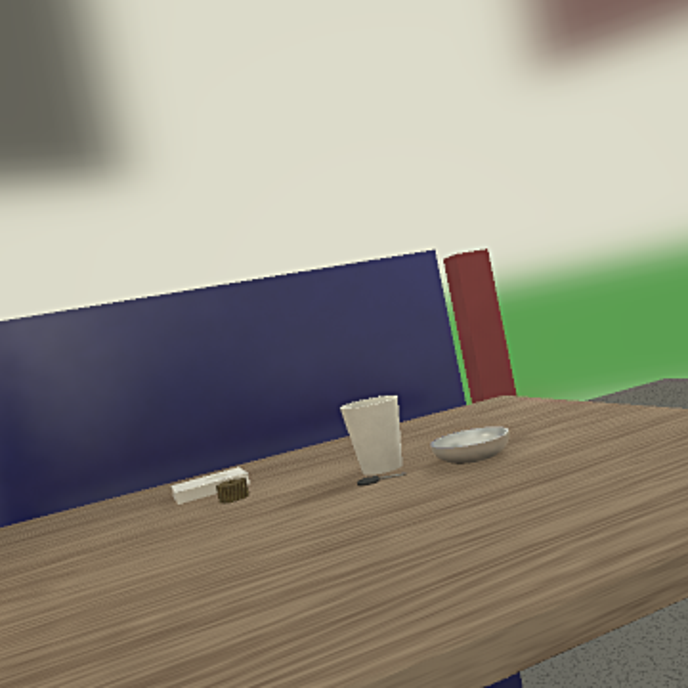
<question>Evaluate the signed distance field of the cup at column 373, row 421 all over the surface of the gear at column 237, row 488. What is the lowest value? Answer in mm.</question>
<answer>141 mm</answer>
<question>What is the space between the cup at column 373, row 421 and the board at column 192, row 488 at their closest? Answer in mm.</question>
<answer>172 mm</answer>
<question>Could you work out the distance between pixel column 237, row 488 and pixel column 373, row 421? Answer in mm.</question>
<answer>190 mm</answer>
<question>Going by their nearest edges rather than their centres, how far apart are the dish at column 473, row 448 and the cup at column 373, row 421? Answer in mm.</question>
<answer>41 mm</answer>
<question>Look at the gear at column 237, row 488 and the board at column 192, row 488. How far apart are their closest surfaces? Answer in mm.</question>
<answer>47 mm</answer>
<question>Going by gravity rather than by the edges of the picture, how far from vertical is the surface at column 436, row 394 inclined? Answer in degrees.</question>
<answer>0 deg</answer>
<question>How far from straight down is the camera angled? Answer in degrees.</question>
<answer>89 deg</answer>
